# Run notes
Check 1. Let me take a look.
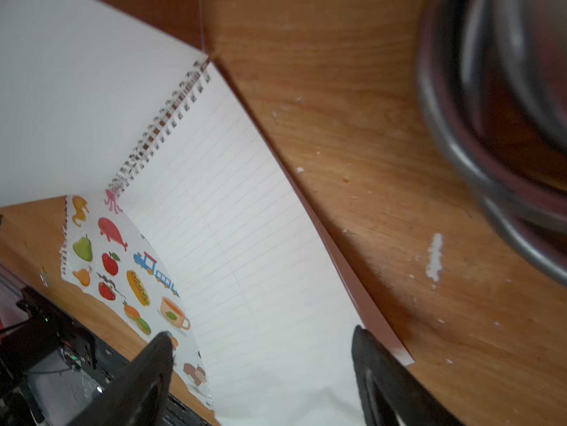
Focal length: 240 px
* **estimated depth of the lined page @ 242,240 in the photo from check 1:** 18.3 cm.
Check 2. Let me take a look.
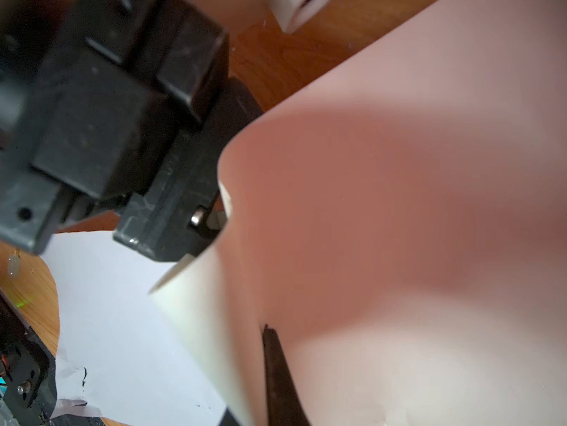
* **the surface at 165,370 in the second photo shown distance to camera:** 21.0 cm.
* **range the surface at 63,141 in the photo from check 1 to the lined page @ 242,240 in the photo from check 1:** 13.6 cm.
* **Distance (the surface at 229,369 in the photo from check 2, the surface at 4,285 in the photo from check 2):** 39.8 cm.
